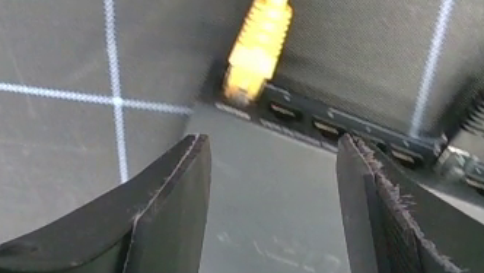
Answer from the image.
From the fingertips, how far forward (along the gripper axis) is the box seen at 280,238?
0.3 inches.
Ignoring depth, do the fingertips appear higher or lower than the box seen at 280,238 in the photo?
Higher.
